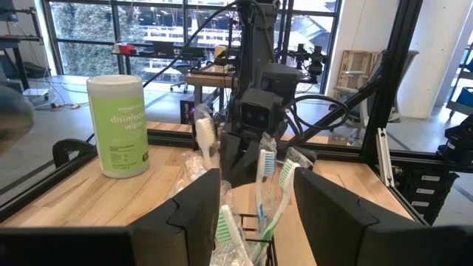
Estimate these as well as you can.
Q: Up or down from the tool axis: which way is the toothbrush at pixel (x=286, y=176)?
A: Go down.
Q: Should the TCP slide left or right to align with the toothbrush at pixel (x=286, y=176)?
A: Confirmed: right.
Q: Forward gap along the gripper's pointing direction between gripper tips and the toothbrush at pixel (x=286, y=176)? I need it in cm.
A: 10.7 centimeters or so.
